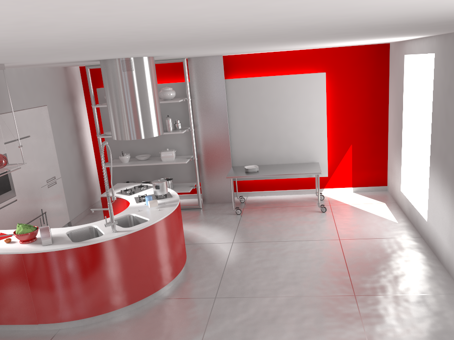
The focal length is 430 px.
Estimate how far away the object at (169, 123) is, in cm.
725.6
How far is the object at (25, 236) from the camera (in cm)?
436.0
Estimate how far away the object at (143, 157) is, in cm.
770.8
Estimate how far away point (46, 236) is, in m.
4.219
